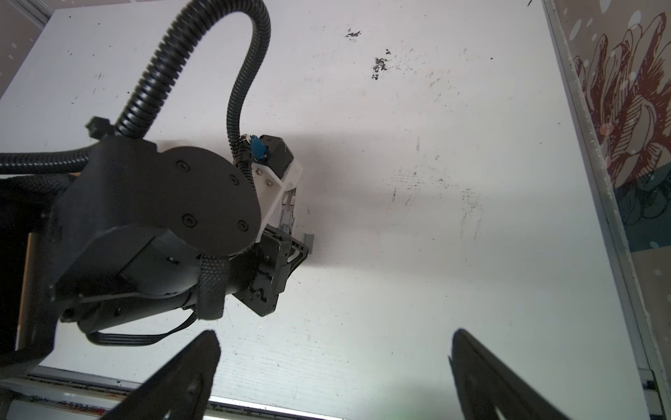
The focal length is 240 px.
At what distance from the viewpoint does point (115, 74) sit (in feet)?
1.620

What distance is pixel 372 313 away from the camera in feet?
0.970

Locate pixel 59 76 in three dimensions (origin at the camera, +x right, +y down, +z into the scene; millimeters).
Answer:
(-600, -265, 513)

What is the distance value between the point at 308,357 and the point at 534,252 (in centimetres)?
30.7

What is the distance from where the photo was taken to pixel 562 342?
0.865 ft

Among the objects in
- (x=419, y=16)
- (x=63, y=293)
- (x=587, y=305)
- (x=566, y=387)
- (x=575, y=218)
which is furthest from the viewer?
(x=419, y=16)

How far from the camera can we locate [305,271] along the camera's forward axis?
12.66 inches

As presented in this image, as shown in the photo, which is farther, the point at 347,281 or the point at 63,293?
the point at 347,281

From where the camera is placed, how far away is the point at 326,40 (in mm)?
451

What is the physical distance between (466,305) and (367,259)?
0.424 feet

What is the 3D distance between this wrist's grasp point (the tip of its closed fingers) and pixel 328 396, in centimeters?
23.9

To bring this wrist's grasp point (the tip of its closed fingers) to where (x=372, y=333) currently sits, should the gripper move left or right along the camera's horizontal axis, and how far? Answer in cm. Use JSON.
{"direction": "right", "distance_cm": 4.7}

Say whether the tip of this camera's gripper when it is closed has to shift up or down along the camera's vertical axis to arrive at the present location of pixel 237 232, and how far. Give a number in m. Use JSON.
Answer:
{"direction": "up", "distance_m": 0.038}

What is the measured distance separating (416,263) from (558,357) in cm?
17.2

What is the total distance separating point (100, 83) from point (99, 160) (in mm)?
607

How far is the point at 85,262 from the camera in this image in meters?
0.090

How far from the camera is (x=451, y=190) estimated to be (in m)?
0.331

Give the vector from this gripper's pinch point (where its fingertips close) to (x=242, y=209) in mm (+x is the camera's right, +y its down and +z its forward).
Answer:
(-49, -49, 35)

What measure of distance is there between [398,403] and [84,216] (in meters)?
0.317

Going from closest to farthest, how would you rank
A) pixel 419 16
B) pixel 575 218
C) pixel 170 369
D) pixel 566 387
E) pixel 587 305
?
pixel 170 369, pixel 566 387, pixel 587 305, pixel 575 218, pixel 419 16

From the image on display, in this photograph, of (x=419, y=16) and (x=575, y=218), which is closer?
(x=575, y=218)

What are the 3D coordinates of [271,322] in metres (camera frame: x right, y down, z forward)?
(-0.083, 0.141, 0.307)

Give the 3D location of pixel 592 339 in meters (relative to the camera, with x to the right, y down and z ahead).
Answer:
(0.287, 0.138, 0.261)

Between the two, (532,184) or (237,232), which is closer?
(237,232)

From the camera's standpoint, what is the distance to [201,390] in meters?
0.083

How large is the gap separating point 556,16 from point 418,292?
0.539 metres

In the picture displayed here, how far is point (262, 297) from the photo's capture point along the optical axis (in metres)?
0.211
